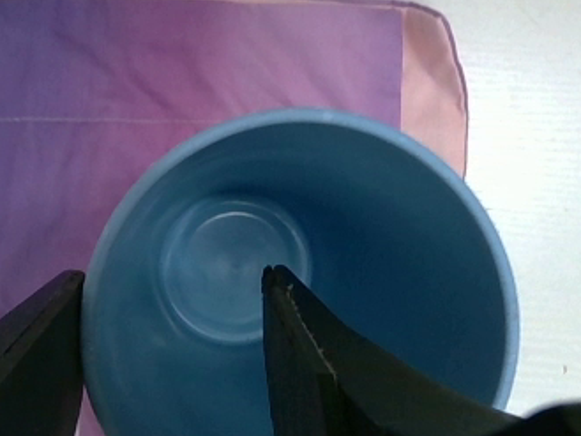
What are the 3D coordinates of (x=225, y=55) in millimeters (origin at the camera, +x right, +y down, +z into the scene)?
(-24, -61, 257)

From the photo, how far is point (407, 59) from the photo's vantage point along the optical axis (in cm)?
27.0

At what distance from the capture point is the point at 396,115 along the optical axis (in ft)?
0.882

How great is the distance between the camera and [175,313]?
0.235m

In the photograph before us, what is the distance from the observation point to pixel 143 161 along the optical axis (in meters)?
0.253

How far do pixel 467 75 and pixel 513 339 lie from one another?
0.154m

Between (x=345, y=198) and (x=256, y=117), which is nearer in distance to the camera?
(x=256, y=117)

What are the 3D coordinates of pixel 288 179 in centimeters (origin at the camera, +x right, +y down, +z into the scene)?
(-0.1, -1.1, 20.4)

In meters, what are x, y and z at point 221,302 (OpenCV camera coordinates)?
(-0.024, 0.029, 0.242)

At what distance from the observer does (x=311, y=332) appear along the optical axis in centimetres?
10.3

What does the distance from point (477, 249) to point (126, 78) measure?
0.152 meters

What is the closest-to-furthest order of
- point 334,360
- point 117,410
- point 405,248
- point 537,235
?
point 334,360, point 117,410, point 405,248, point 537,235

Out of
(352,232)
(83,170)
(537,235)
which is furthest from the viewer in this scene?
(537,235)

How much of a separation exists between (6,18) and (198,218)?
0.104 m

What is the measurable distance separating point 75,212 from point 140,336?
8.0 cm

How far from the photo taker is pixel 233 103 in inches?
10.16

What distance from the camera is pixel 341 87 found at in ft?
0.869

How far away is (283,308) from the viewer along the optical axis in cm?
11.5

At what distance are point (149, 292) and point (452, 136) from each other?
131 mm

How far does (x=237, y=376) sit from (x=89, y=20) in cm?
13.9

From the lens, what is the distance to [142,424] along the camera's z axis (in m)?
0.149

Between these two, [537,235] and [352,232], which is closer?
[352,232]

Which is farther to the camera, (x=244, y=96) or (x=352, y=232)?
(x=244, y=96)
